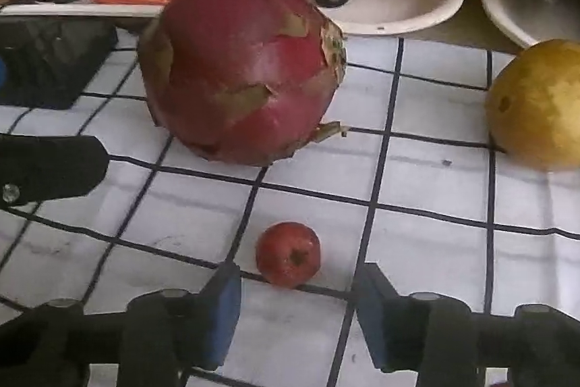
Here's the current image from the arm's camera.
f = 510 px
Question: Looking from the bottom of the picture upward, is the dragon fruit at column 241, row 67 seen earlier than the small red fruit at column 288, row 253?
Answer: no

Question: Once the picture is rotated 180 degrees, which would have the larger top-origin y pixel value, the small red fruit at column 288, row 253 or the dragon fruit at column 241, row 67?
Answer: the dragon fruit

